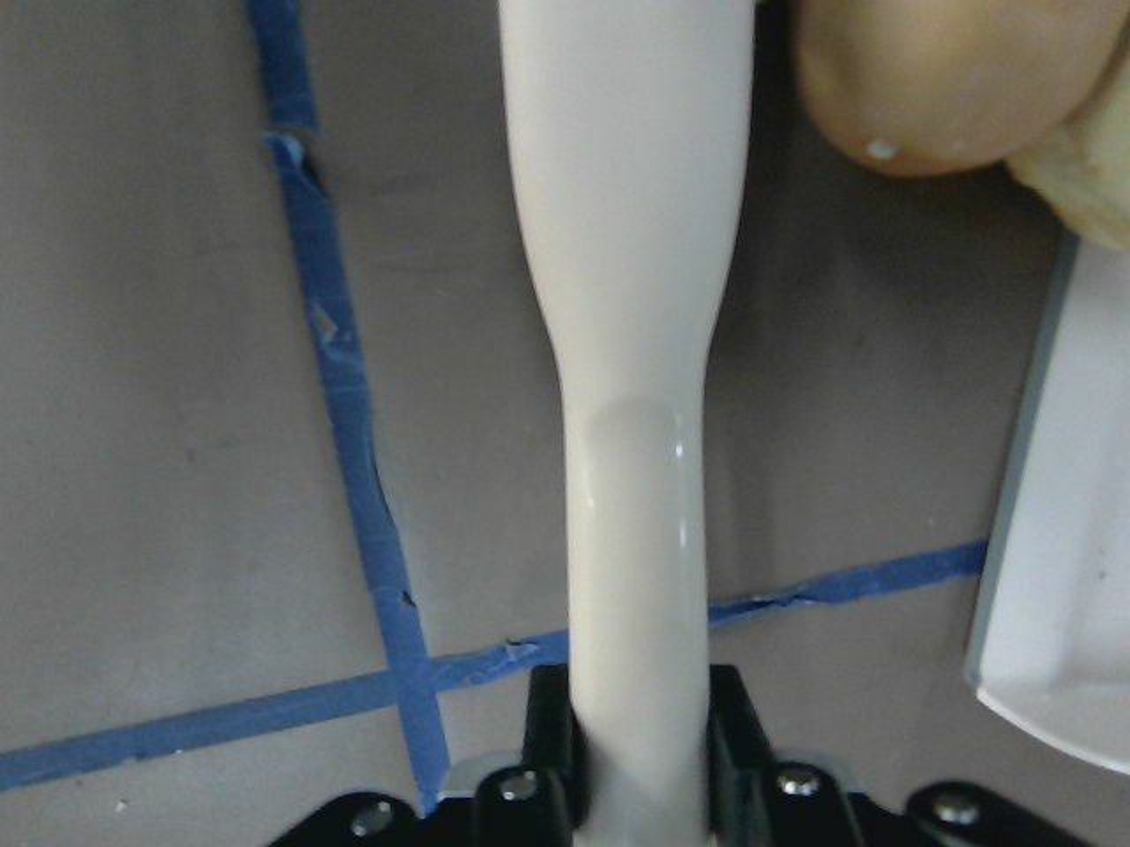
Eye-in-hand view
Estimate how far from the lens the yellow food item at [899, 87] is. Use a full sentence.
As far as I can tell, the yellow food item at [899, 87] is 5.8 inches from the camera.
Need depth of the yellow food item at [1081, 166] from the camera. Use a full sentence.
From where the picture was taken, the yellow food item at [1081, 166] is about 6.7 inches away.
